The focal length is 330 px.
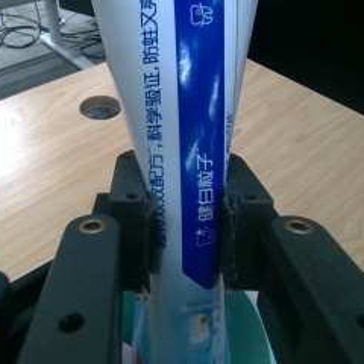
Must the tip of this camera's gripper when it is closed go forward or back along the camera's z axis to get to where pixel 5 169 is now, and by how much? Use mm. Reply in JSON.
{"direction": "forward", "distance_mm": 184}

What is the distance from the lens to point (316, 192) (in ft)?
1.09

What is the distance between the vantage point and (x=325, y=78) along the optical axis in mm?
587

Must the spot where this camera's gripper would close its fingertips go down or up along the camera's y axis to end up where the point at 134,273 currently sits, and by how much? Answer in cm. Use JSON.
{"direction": "down", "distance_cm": 1.7}

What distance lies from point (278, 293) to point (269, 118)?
0.35m

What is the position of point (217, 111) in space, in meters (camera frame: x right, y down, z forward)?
(0.008, -0.017, 0.081)

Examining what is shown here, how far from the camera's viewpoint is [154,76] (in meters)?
0.08

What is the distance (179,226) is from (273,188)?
0.844 feet

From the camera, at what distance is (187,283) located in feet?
0.28

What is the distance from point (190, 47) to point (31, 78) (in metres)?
1.50

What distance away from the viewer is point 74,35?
1655 mm

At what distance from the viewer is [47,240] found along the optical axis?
254mm

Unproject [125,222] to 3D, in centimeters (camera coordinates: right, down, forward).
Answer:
(-1.4, 1.0, 8.0)

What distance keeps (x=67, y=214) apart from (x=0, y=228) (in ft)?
0.18

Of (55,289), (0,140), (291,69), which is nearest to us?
(55,289)

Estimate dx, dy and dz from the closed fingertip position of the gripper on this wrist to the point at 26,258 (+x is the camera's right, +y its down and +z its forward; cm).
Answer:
(-12.0, 5.2, 12.9)

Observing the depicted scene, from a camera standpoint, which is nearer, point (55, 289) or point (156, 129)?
point (55, 289)

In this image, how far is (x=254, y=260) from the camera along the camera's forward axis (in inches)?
3.33

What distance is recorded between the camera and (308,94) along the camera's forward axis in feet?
1.50

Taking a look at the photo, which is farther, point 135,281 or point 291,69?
point 291,69

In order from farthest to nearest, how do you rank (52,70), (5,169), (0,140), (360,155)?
(52,70) → (360,155) → (0,140) → (5,169)

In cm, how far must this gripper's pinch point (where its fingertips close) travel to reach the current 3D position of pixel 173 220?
2.8

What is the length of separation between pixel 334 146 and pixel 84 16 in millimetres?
1848

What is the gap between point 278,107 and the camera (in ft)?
1.40

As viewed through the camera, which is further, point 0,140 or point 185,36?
point 0,140

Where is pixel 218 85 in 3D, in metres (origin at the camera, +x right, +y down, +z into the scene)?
(0.009, -0.023, 0.079)
